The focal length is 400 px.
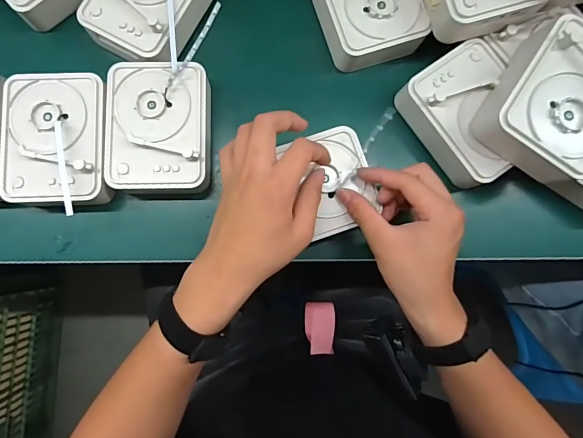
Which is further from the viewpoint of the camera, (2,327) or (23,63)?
(2,327)

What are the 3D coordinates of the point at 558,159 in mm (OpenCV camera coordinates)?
(224, -51, 354)

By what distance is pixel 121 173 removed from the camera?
14.52 inches

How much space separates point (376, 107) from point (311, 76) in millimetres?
80

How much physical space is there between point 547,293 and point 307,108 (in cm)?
45.6

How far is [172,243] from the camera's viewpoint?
41.1 cm

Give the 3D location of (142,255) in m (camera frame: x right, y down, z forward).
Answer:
(-0.152, 0.036, 0.401)

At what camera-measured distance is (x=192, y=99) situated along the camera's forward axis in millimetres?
377

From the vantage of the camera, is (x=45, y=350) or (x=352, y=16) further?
(x=45, y=350)

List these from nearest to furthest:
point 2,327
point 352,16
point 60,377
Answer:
point 352,16
point 2,327
point 60,377

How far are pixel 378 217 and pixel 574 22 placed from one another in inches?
9.52

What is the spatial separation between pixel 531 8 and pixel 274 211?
310 millimetres

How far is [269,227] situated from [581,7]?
15.93 inches

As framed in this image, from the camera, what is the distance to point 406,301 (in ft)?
1.165

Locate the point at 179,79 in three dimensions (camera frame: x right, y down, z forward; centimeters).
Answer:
(-11.1, -13.8, 37.9)

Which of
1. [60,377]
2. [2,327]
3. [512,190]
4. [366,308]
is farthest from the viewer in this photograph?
[60,377]

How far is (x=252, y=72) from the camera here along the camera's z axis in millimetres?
431

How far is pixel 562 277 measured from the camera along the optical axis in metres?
0.614

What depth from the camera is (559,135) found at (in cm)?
35.7

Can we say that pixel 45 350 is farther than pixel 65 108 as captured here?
Yes

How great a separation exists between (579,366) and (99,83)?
758 millimetres

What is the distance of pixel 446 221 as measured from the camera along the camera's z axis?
338 mm

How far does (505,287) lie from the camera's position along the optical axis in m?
0.661
